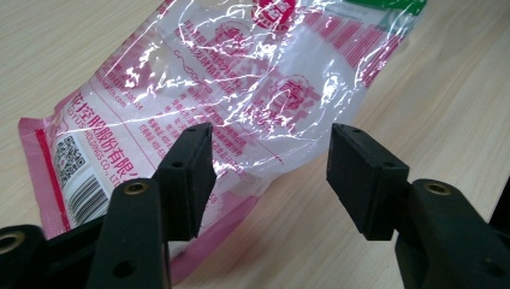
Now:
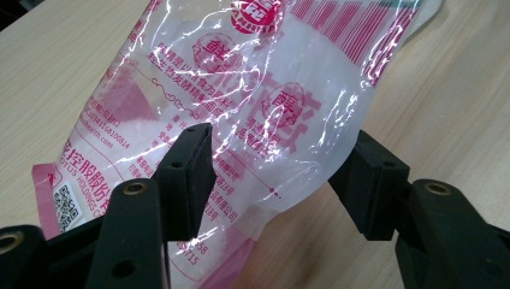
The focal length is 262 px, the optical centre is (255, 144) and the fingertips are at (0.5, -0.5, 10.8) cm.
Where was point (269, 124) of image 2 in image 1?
[275, 106]
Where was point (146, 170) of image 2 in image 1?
[156, 130]
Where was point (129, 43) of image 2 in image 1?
[157, 15]
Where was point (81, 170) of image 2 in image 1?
[89, 124]
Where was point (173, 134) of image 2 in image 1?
[186, 103]
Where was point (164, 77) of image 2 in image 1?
[186, 51]
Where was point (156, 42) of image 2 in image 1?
[184, 19]
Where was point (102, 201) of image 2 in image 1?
[110, 152]
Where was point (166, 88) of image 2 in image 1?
[186, 61]
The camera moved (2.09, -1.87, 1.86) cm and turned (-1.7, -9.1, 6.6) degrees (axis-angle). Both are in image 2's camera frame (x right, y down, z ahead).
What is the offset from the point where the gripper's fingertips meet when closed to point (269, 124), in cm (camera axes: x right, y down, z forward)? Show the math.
In image 1: (275, 106)
Lens distortion: small
Corrected for the turn = (275, 106) rotated by (1.7, 9.1, -6.6) degrees = (313, 92)
Shift in x = 313 - 269 = 44 px
Pixels from centre = 313 - 255 = 58 px
Depth = (focal length × move right - pixels from centre × move ahead) / shift = (262 × 2.09 - 58 × 1.86) / 44 = (547.58 - 107.88) / 44 = 439.7 / 44 = 10.0 cm
Right of the camera = (x - centre x) × depth / focal length = (269 - 255) × 10.0 / 262 = 0.5 cm
Down from the camera = (y - centre y) × depth / focal length = (124 - 144) × 10.0 / 262 = -0.8 cm
From the fingertips = (right, down, depth) - fingertips = (0.5, -0.8, 10.0) - (0.5, -0.5, 10.8) = (0.0, -0.3, -0.8) cm
Between the fingers? yes
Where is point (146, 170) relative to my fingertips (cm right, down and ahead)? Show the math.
In image 1: (156, 130)
Lens distortion: small
Corrected for the turn = (156, 130) rotated by (1.7, 9.1, -6.6) degrees = (200, 132)
Shift in x = 200 - 146 = 54 px
Pixels from centre = 200 - 255 = -55 px
Depth = (focal length × move right - pixels from centre × move ahead) / shift = (262 × 2.09 - (-55) × 1.86) / 54 = (547.58 - (-102.3)) / 54 = 649.88 / 54 = 12.0 cm
Right of the camera = (x - centre x) × depth / focal length = (146 - 255) × 12.0 / 262 = -5.0 cm
Down from the camera = (y - centre y) × depth / focal length = (170 - 144) × 12.0 / 262 = 1.2 cm
From the fingertips = (right, down, depth) - fingertips = (-5.0, 1.2, 12.0) - (0.5, -0.5, 10.8) = (-5.5, 1.7, 1.2) cm
Between the fingers? no
